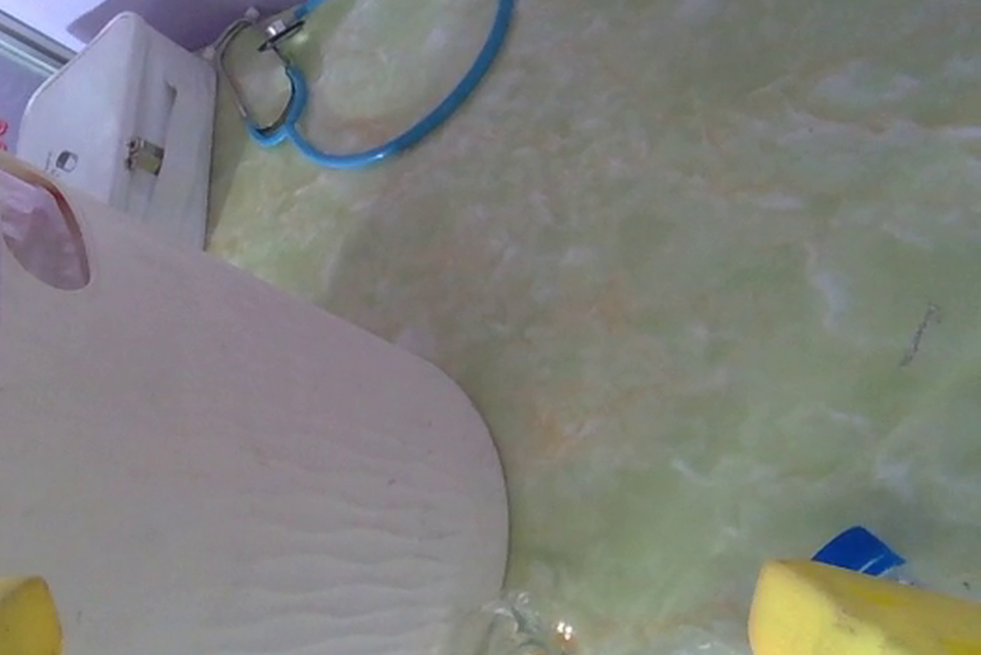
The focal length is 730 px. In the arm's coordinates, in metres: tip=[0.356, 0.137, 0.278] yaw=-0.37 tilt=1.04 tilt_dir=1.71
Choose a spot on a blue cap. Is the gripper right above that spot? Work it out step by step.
Blue cap: pixel (855, 551)
Where the gripper would land: (838, 618)
Offset right in the image ≈ 0.016 m
Offset up in the image ≈ 0.021 m
Image right, in the arm's axes = (cos(yaw), sin(yaw)) = (cos(-0.37), sin(-0.37)) = (0.932, -0.362)
Image up, in the arm's axes = (-sin(yaw), cos(yaw)) = (0.362, 0.932)
Move = offset right × image right + offset up × image up = 0.016 × (0.932, -0.362) + 0.021 × (0.362, 0.932) = (0.023, 0.014) m
Target = tip + move = (0.356, 0.137) + (0.023, 0.014) = (0.379, 0.151) m
Distance to move = √(0.023² + 0.014²) = 0.027 m
Lined up (within 0.02 m)? 0.027 ≥ 0.02, so no
